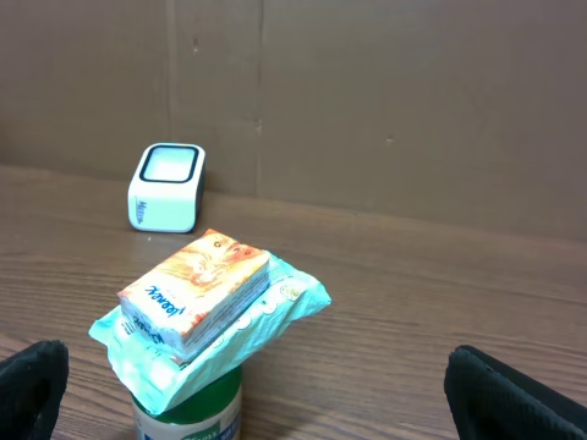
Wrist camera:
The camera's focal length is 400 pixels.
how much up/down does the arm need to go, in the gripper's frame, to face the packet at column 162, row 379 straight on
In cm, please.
The packet at column 162, row 379 is 8.2 cm down.
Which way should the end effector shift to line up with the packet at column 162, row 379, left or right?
Hmm, left.
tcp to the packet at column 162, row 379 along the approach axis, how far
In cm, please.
Approximately 7.2 cm.
